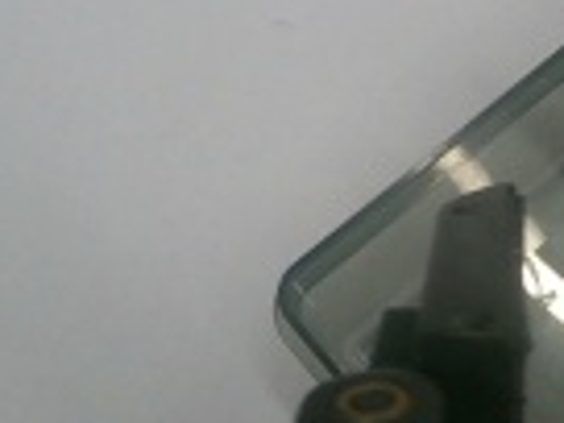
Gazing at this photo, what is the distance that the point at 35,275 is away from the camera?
0.581ft

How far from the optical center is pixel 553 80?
0.129 metres

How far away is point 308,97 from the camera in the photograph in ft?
0.581

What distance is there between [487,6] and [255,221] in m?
0.062

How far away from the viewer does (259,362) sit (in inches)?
6.36

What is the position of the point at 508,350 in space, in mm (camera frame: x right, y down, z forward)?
(18, 11, 71)

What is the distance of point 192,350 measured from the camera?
16.5cm

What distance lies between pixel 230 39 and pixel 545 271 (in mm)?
78

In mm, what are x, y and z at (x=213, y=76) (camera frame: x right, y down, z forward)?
(-12, -26, 183)

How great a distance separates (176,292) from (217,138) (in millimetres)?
30

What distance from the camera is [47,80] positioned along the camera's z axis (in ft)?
0.627

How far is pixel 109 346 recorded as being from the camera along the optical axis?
0.554 feet

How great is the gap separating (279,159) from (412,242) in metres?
0.042

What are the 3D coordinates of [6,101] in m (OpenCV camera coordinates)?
(-0.051, -0.021, 0.191)

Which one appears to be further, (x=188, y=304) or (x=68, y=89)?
(x=68, y=89)

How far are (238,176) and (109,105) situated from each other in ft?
0.099

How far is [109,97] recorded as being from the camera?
0.187 m

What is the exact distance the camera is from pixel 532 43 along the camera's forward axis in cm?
17.1
